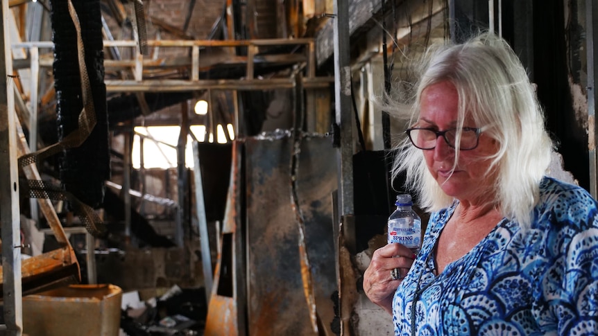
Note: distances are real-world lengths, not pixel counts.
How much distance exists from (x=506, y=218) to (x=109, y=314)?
479 centimetres

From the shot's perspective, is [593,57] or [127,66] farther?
[127,66]

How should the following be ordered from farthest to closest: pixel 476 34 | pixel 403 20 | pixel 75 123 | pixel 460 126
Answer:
1. pixel 403 20
2. pixel 75 123
3. pixel 476 34
4. pixel 460 126

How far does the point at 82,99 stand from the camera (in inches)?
138

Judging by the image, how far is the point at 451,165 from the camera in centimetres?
145

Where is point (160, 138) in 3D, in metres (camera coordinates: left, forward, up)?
(2.82, 11.87, 0.59)

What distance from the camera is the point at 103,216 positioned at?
10219 mm

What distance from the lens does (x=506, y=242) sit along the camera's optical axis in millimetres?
1332

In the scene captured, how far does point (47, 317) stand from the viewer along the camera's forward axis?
5.36 m

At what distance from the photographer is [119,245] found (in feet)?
30.9

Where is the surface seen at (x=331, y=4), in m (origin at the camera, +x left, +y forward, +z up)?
(-0.35, 6.35, 1.78)

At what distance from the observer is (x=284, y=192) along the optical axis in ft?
16.1

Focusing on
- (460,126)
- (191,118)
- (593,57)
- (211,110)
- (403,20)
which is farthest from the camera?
(191,118)

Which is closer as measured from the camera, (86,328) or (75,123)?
(75,123)

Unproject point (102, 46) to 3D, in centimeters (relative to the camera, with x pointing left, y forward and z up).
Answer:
(130, 386, 81)

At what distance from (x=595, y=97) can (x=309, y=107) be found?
5006 millimetres

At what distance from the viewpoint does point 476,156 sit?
1.41 meters

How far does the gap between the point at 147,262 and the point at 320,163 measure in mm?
4584

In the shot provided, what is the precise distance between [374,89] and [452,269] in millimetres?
4229

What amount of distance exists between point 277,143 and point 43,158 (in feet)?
6.67

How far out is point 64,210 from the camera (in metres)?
8.62

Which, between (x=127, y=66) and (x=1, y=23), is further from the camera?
(x=127, y=66)

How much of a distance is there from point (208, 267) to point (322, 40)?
277 centimetres
